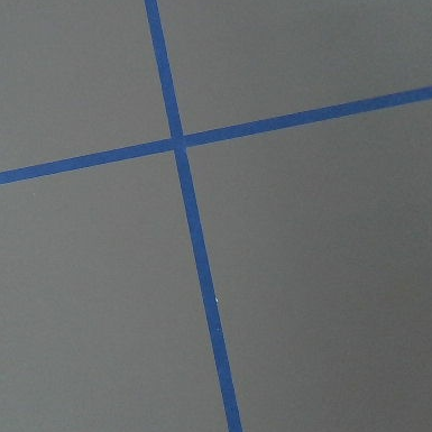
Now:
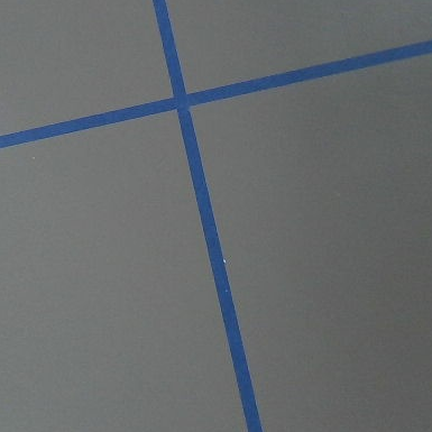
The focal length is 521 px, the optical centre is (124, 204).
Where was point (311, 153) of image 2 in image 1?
[304, 197]
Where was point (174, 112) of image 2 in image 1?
[171, 153]
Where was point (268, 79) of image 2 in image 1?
[264, 122]
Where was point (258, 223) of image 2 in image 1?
[251, 265]
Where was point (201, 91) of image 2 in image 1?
[198, 133]
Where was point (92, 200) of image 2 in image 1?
[90, 237]
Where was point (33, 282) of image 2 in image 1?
[30, 316]
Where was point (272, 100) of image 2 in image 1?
[267, 143]
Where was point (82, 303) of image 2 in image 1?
[78, 338]
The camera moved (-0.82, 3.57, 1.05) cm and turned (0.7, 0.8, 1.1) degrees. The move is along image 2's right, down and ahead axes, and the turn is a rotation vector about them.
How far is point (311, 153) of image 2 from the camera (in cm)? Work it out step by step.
In image 1: (304, 197)
Lens distortion: small
Corrected for the turn = (304, 197) rotated by (-0.7, -0.8, -1.1) degrees = (296, 200)
Disparity in y = 200 − 153 = 47 px
Pixels from centre = 200 − 204 = -4 px
Depth = (focal length × move down − pixels from centre × move ahead) / disparity = (521 × 3.57 − (-4) × 1.05) / 47 = (1859.97 − (-4.2)) / 47 = 1864.17 / 47 = 39.7 cm
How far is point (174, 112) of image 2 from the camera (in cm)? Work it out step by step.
In image 1: (171, 153)
Lens distortion: small
Corrected for the turn = (171, 153) rotated by (-0.7, -0.8, -1.1) degrees = (163, 159)
Disparity in y = 159 − 112 = 47 px
Pixels from centre = 159 − 204 = -45 px
Depth = (focal length × move down − pixels from centre × move ahead) / disparity = (521 × 3.57 − (-45) × 1.05) / 47 = (1859.97 − (-47.25)) / 47 = 1907.22 / 47 = 40.6 cm
